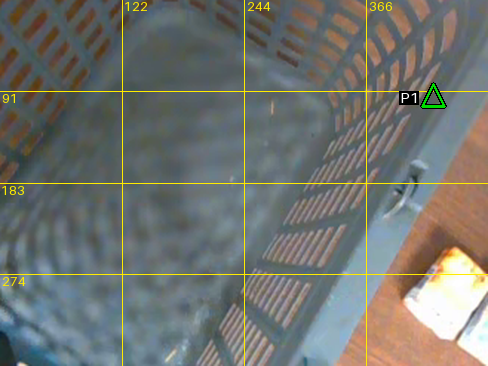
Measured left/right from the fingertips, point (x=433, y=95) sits 9.1 centimetres right.
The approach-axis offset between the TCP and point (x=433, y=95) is 17.1 centimetres.
